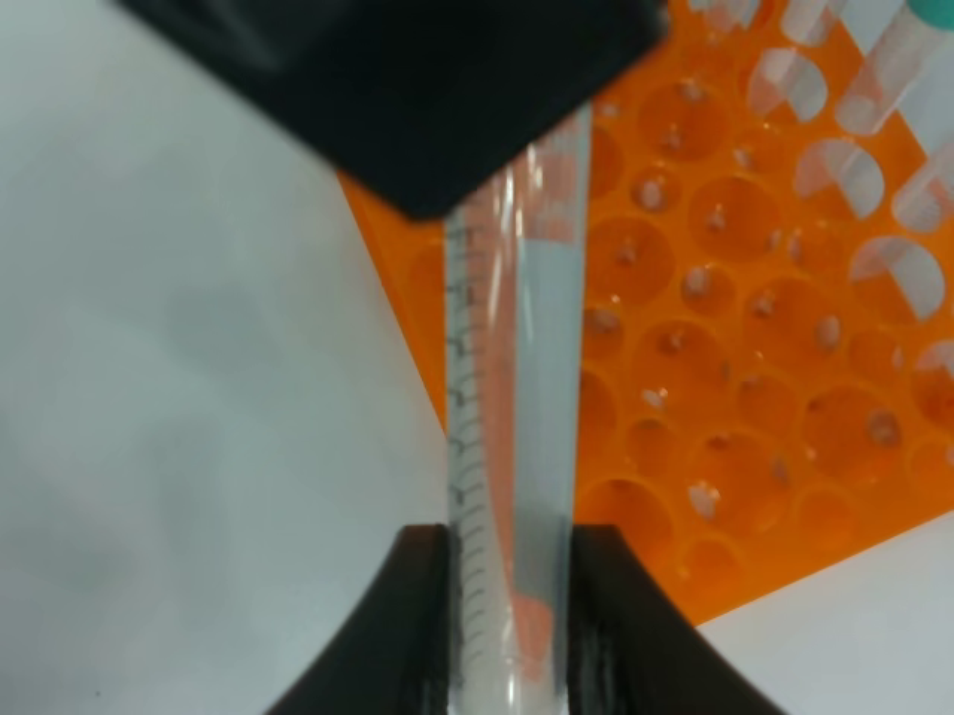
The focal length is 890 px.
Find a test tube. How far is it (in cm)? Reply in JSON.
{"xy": [915, 36], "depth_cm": 25.0}
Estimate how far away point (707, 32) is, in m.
0.307
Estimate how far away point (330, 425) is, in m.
0.307
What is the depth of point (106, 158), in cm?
33.2
